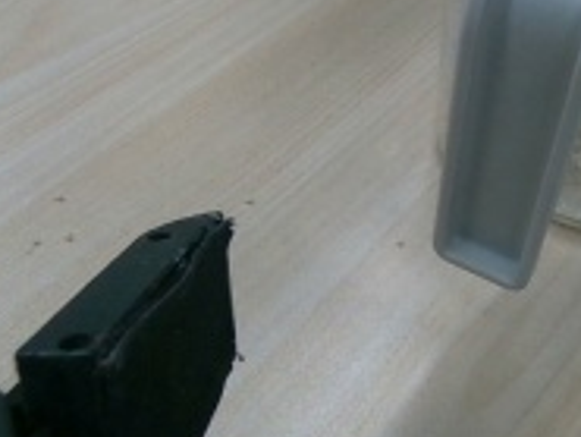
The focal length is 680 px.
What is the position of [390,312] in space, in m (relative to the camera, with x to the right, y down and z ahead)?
(0.025, 0.023, 0.166)

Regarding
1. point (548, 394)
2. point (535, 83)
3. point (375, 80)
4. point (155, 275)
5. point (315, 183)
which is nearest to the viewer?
point (155, 275)

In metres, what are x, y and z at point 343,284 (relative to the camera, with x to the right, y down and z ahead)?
(0.014, 0.016, 0.172)

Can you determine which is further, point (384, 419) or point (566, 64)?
point (384, 419)

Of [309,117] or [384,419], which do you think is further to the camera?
[309,117]

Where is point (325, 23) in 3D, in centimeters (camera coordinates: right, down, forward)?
(1.2, -6.7, 23.5)

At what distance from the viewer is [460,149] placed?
0.400 feet

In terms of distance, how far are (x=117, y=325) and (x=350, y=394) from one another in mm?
91

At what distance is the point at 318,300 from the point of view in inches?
6.73

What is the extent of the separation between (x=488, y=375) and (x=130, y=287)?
99 millimetres

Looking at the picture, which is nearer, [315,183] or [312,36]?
[315,183]

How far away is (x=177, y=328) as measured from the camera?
0.085 metres

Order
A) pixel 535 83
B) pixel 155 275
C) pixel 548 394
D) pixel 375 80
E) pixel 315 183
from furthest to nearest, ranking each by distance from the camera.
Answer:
pixel 375 80
pixel 315 183
pixel 548 394
pixel 535 83
pixel 155 275

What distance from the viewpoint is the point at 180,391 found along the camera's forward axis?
0.086m

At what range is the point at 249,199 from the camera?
7.57 inches

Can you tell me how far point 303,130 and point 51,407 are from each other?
143 millimetres

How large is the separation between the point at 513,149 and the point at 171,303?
0.067 m

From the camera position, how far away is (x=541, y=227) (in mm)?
126

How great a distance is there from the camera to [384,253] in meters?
0.176

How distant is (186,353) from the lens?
0.087 m

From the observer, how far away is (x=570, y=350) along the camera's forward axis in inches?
6.02

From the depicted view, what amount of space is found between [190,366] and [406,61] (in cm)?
15.7

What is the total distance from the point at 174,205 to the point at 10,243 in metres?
0.041
